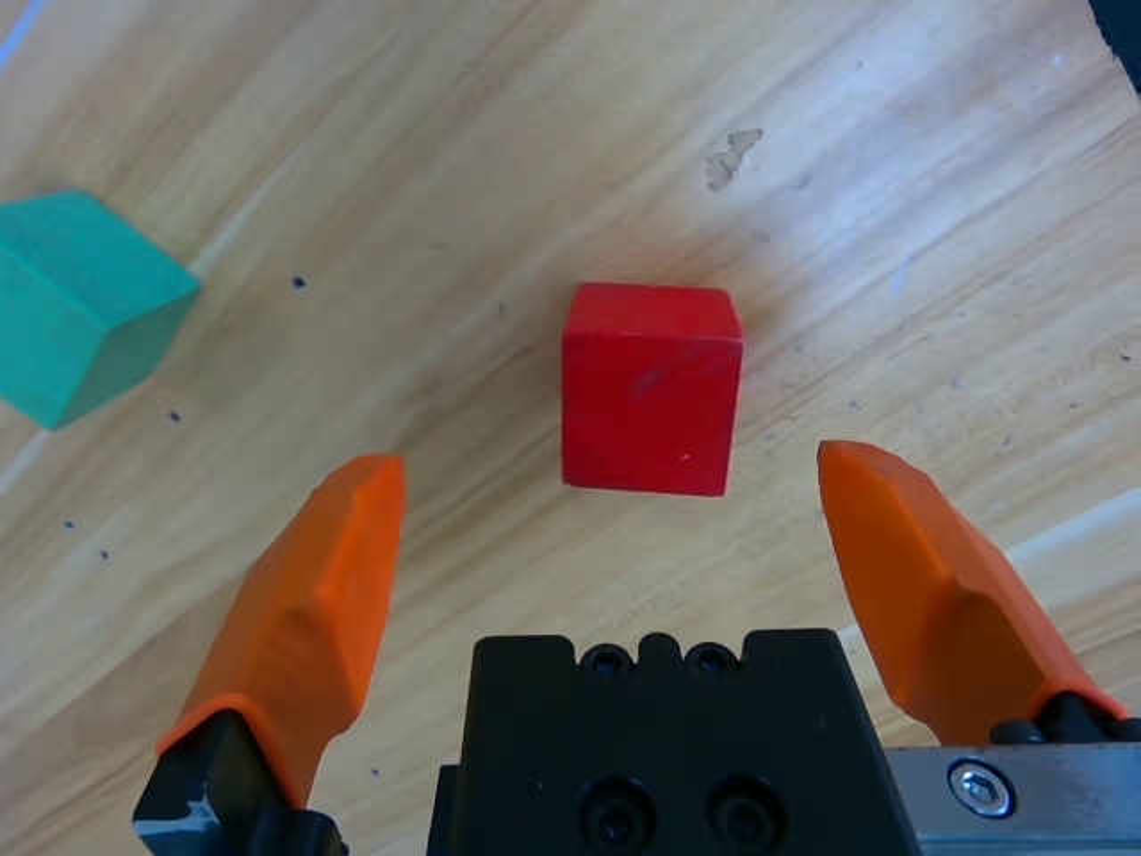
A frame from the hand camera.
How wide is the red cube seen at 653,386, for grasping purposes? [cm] 4 cm
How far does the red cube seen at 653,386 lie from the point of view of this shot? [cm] 16 cm
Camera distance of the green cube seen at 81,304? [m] 0.17 m
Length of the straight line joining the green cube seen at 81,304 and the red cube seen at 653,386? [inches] 5 in
